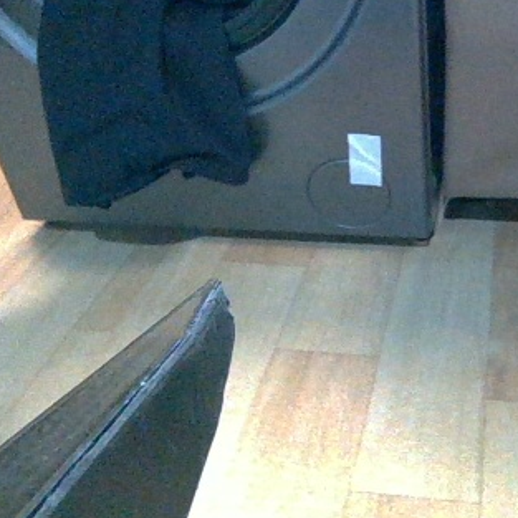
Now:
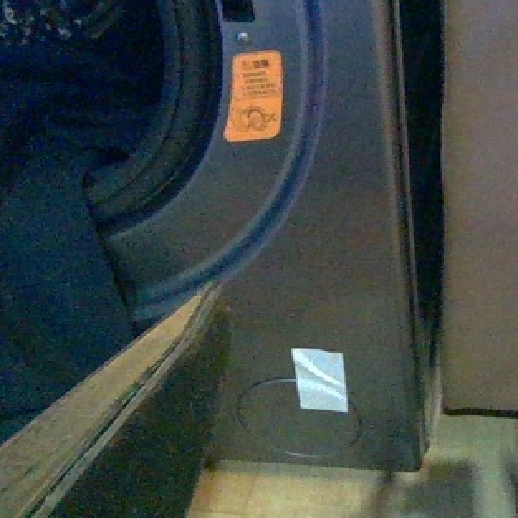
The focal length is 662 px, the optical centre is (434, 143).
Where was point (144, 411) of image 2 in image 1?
on the gripper
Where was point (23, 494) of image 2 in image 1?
on the gripper
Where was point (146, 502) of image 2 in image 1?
on the gripper
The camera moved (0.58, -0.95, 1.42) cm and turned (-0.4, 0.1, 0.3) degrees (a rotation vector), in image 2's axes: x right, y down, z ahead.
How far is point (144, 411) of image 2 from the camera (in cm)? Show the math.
Same point in image 1: it moves with the camera, so can't triangulate
Depth by eye ≈ 7.5 cm
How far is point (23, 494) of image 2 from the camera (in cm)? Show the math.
Same point in image 1: it moves with the camera, so can't triangulate
Depth by eye ≈ 6.1 cm
